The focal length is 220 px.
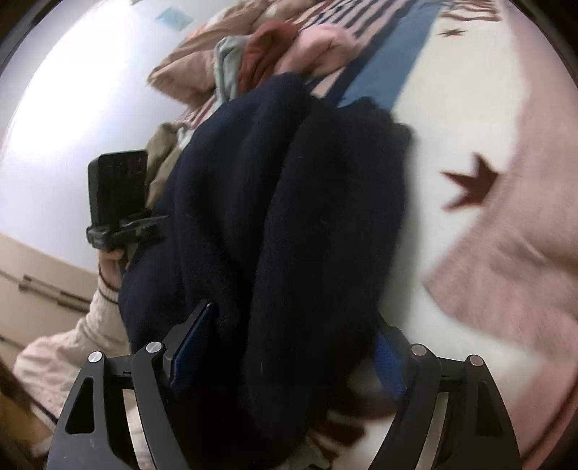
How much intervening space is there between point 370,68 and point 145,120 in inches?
96.29

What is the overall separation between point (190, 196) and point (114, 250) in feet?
0.56

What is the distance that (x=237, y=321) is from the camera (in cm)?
10.8

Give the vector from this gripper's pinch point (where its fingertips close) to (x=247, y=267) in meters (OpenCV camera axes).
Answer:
(-0.020, -0.026, -0.015)

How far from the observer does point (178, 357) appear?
0.224 feet

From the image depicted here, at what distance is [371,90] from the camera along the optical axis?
6.51 inches

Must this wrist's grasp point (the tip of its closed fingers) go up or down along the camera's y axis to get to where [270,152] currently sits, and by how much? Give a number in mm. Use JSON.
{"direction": "up", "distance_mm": 85}

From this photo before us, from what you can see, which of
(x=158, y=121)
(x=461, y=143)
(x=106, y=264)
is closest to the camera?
(x=461, y=143)

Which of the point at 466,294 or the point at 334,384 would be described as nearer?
the point at 466,294

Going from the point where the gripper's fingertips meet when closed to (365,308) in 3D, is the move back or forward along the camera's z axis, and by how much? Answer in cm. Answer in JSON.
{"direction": "back", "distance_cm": 3.1}

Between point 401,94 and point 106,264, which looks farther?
point 106,264

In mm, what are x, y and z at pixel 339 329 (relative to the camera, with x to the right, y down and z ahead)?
(26, 39, 98)

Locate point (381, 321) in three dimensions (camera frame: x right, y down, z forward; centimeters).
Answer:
(4.6, 3.5, 9.4)

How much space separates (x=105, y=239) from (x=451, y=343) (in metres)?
0.27

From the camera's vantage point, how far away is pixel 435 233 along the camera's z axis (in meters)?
0.10

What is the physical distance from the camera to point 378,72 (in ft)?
0.55

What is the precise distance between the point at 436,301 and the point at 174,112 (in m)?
2.62

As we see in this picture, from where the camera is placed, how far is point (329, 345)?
0.10 metres

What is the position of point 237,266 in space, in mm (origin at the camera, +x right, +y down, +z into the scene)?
(-25, 11, 114)

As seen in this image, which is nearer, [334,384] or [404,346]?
[404,346]

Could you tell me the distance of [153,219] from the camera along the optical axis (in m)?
0.17

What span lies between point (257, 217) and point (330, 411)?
118 millimetres

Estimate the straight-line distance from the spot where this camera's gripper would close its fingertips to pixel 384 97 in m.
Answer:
0.19

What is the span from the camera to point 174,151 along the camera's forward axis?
413 millimetres

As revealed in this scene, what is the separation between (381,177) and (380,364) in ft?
0.31

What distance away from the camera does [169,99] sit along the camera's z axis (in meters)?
1.77

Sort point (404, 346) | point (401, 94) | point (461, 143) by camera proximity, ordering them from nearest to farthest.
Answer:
point (404, 346)
point (461, 143)
point (401, 94)
